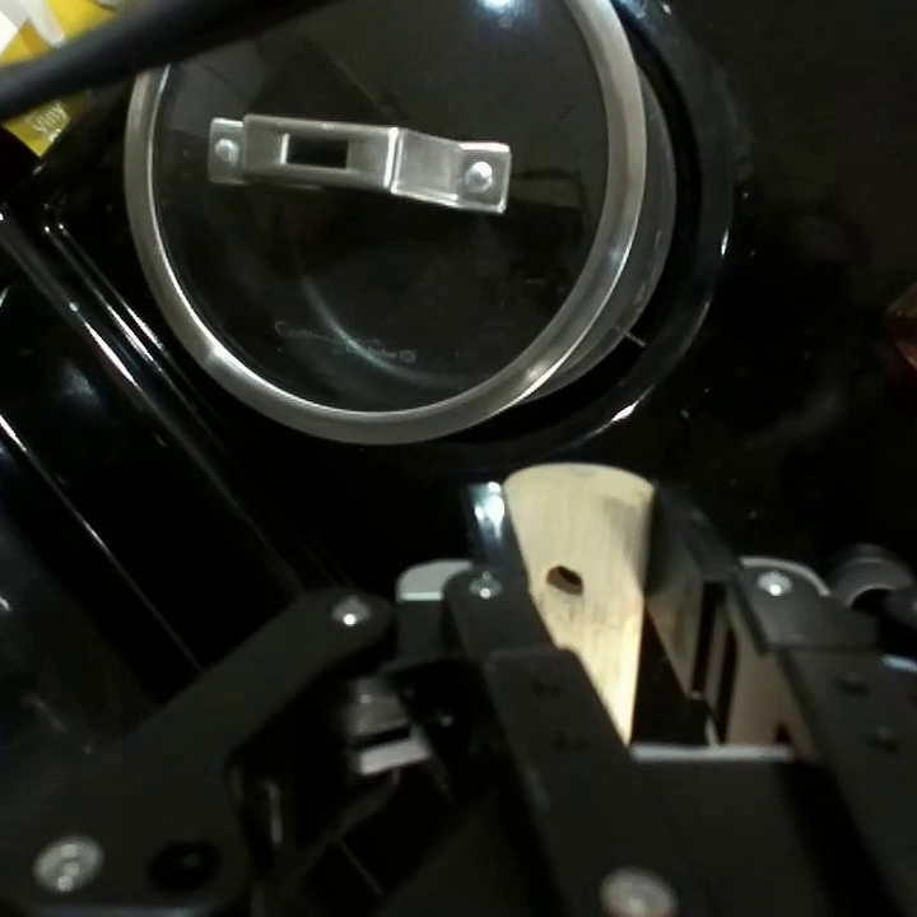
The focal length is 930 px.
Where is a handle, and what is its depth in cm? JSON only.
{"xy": [285, 150], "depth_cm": 26.8}
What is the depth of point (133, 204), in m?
0.326
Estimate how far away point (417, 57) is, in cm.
36.5
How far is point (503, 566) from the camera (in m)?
0.135
